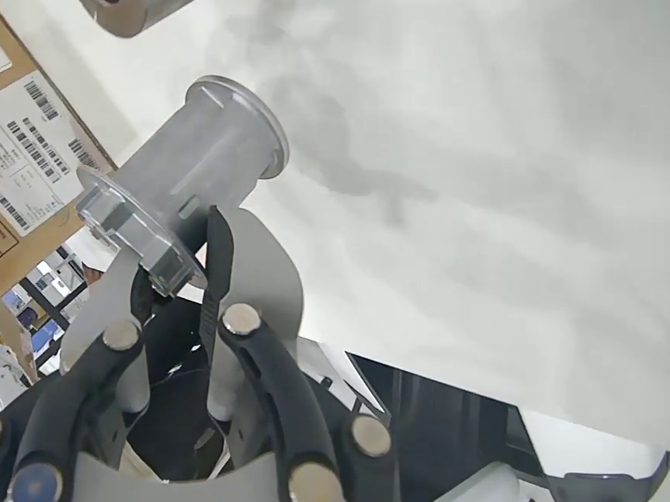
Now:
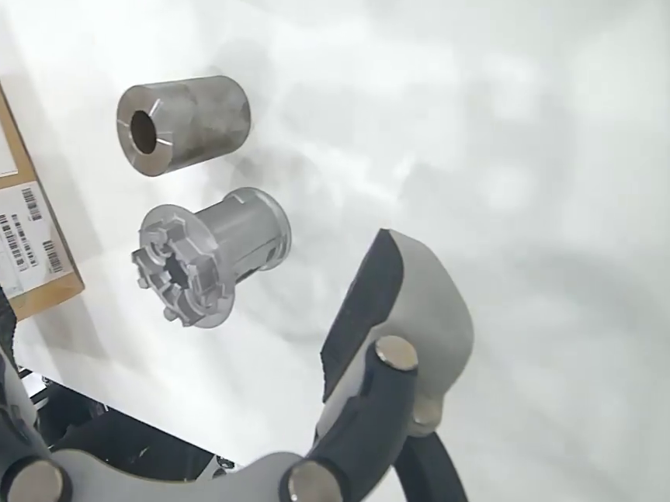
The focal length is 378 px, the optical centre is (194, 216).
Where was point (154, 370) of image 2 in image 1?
hidden
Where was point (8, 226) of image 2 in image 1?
[22, 133]
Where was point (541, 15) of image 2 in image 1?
out of view
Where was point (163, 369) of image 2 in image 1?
hidden
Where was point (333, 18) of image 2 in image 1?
out of view
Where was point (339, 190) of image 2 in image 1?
out of view
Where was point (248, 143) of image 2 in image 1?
out of view
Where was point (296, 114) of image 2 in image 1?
out of view
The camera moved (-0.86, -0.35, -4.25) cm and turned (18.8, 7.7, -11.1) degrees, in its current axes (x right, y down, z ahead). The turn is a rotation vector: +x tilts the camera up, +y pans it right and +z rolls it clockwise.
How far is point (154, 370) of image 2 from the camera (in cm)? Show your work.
Same point in image 1: hidden, so can't triangulate
Depth by eye ≈ 33.5 cm
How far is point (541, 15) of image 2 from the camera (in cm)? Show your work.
Same point in image 1: out of view, so can't triangulate
Depth by eye ≈ 9.1 cm
